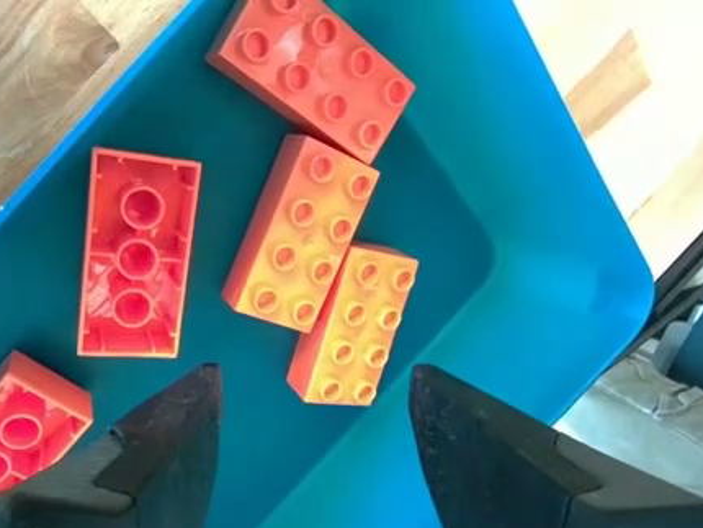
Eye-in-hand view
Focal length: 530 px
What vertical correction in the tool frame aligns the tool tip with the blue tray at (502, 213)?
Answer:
Up: 0.5 inches
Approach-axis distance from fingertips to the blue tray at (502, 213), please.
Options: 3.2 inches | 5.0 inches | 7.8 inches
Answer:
5.0 inches
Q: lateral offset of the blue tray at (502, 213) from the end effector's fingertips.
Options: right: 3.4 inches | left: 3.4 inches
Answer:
right: 3.4 inches
